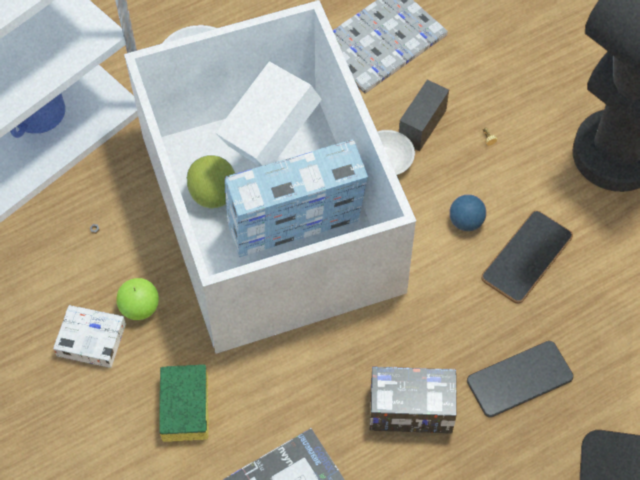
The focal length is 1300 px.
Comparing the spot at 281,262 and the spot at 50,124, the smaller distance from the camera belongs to the spot at 281,262.
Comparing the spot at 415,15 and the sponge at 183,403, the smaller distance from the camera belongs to the sponge at 183,403.
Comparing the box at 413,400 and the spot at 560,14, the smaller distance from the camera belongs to the box at 413,400.
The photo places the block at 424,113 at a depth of 2.04 m.
